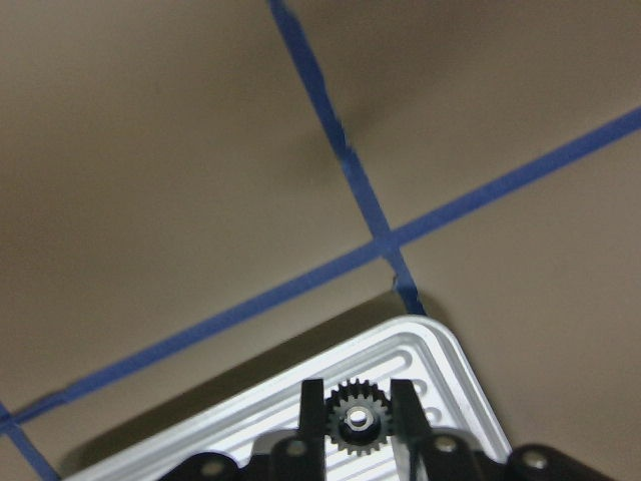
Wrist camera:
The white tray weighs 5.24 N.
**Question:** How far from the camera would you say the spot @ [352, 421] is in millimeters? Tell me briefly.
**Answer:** Close to 142 millimeters.

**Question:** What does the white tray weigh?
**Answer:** 5.24 N

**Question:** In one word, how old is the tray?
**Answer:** Unknown

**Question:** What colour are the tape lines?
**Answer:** Blue

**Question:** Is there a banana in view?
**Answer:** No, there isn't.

